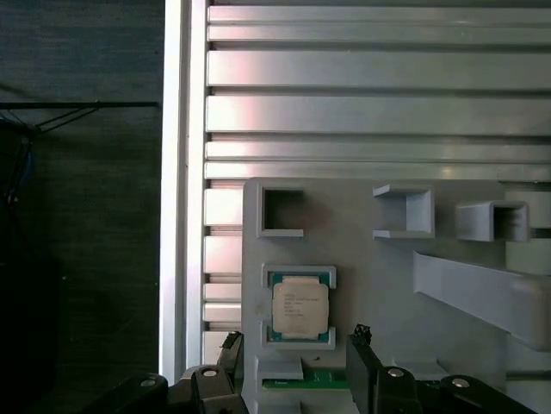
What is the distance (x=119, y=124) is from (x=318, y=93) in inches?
41.06

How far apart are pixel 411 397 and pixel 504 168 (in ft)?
0.87

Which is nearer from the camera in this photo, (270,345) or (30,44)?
(270,345)

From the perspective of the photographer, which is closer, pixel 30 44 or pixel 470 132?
pixel 470 132

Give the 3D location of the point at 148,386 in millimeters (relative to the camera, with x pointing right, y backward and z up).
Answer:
(-37, -101, -52)

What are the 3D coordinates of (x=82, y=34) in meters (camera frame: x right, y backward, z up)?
(-0.668, -1.172, 0.617)

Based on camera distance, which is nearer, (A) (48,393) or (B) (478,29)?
(B) (478,29)

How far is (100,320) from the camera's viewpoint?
1116 millimetres

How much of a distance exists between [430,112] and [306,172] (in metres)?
0.12

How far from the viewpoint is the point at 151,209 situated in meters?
1.13

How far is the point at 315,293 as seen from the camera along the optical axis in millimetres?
264

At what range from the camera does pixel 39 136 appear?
1156 millimetres

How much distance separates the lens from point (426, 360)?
0.906ft

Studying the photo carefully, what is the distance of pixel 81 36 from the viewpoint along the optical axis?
117.2cm

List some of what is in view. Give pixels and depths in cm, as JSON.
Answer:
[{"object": "cpu", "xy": [300, 310], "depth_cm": 26.3}, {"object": "slatted metal table", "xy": [362, 113], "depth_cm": 29.0}, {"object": "green memory stick", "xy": [304, 383], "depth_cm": 25.3}]

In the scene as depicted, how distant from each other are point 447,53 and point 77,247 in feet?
3.92

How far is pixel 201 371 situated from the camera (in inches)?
4.30

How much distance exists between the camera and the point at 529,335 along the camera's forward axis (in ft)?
0.47
